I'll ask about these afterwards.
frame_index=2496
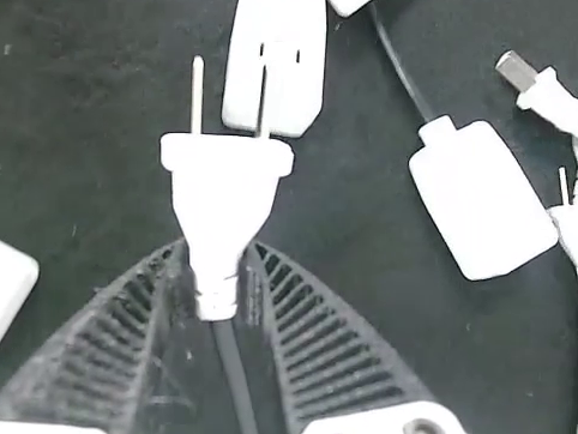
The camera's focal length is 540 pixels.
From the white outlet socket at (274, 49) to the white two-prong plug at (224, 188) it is 3.0 in.
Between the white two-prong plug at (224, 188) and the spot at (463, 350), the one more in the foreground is the white two-prong plug at (224, 188).
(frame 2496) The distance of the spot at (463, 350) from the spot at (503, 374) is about 0.7 in.
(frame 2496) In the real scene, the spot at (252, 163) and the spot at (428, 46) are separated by 5.0 in, point to point.
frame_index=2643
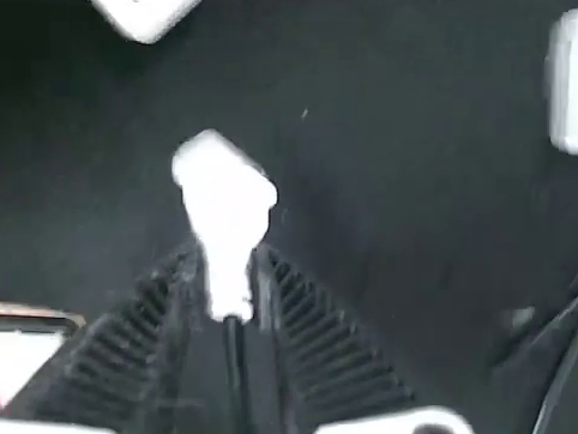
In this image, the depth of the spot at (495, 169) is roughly 8.6 in.
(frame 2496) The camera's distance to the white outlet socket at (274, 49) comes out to 6.8 in.
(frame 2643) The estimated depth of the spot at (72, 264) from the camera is 7.8 in.
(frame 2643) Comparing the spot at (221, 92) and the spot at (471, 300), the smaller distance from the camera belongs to the spot at (221, 92).
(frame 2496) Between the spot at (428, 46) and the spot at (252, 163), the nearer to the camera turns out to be the spot at (252, 163).
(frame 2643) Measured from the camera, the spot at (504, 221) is 9.0 in away.
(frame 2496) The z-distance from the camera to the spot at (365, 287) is 7.5 in.
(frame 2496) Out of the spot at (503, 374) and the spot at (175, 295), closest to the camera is the spot at (175, 295).
